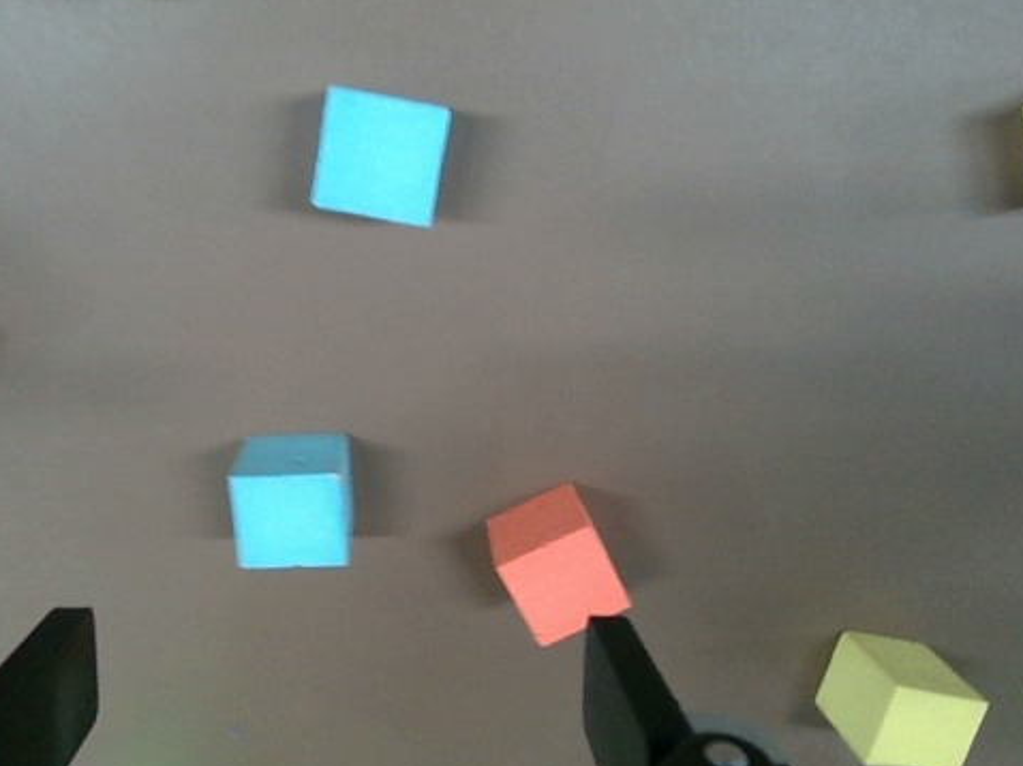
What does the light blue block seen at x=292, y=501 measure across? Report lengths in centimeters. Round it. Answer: 7
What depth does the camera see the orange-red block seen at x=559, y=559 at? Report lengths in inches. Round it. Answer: 19
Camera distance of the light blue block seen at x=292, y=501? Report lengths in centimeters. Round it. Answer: 47
